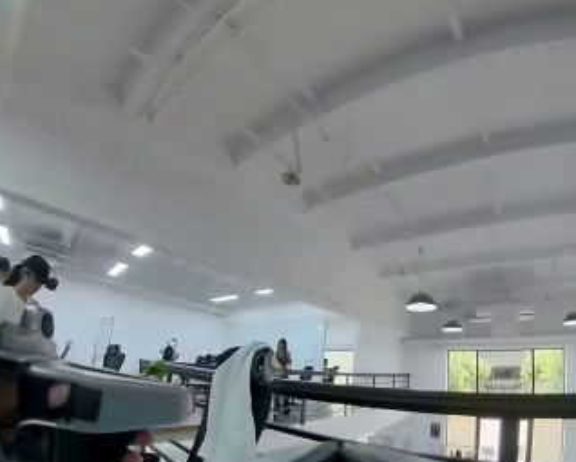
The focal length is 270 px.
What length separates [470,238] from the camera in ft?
12.773

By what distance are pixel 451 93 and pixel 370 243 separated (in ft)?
9.129

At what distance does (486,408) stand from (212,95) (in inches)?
124.73

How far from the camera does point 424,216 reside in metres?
4.045

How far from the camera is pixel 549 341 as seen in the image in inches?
126.75

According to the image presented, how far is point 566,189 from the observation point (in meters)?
2.583

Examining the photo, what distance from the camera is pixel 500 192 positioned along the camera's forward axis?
3.109 meters

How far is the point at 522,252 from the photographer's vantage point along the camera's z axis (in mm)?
3603

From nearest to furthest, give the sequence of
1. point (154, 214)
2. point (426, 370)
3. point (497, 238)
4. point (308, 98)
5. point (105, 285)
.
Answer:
point (308, 98) → point (154, 214) → point (497, 238) → point (426, 370) → point (105, 285)

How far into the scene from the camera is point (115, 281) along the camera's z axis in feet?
17.322

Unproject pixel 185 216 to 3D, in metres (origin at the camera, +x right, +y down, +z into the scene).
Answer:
(-1.195, -0.195, 3.327)

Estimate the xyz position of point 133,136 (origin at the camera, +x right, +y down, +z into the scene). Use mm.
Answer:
(-1742, -1110, 3102)

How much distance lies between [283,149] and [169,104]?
1334 mm

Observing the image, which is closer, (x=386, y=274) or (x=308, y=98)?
(x=308, y=98)

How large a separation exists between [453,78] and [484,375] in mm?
4761

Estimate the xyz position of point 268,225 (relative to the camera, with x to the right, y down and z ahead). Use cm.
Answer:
(-27.0, -7.9, 404.0)

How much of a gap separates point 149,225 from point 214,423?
260.8cm

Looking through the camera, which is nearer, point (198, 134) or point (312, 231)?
point (198, 134)

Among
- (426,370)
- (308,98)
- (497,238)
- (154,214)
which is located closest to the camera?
(308,98)

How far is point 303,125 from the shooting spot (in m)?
2.937

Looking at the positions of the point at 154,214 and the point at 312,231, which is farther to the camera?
the point at 312,231

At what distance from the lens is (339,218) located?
15.015ft

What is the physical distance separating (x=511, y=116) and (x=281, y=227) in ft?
10.544
